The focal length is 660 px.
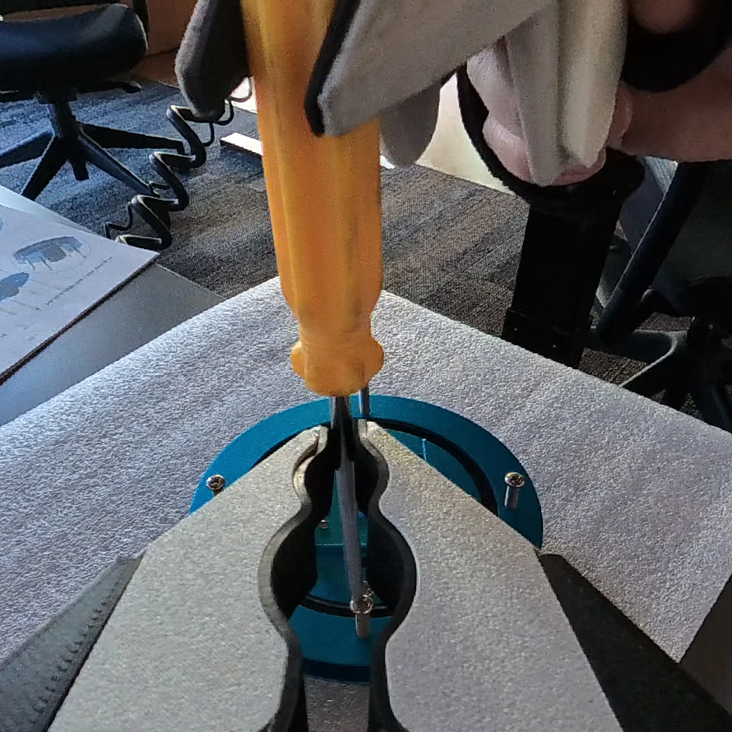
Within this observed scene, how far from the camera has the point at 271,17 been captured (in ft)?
0.312

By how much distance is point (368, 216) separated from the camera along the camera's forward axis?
0.113m

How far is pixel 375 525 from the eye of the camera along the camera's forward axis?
0.335 ft

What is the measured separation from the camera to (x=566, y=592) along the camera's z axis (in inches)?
3.36

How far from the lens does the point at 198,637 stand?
0.077m

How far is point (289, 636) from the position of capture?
0.077 meters

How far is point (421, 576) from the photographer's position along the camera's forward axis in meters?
0.088

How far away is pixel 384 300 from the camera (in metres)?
0.384

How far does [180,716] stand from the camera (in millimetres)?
66
